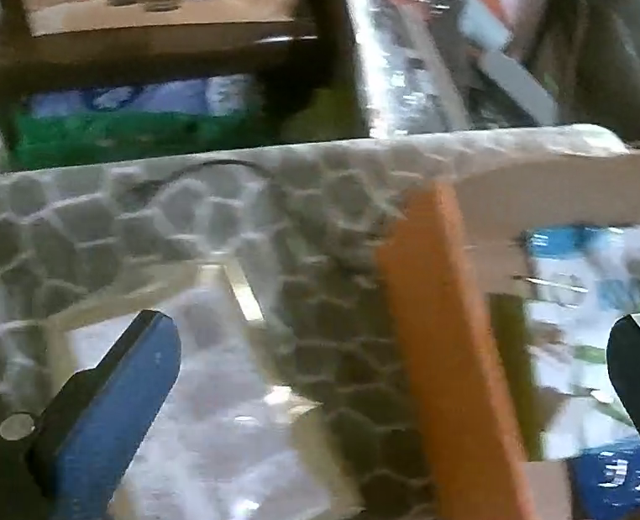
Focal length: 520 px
nearer of pixel (637, 305) and pixel (133, 152): pixel (637, 305)
pixel (459, 475)/pixel (632, 265) farther from lens: pixel (632, 265)
depth reading for pixel (217, 178): 30.3 centimeters
pixel (500, 328) depth estimate: 30.2 centimeters
pixel (632, 265) → pixel (500, 328) length: 12.5 centimeters
distance pixel (459, 475) to pixel (637, 305): 19.6 centimeters
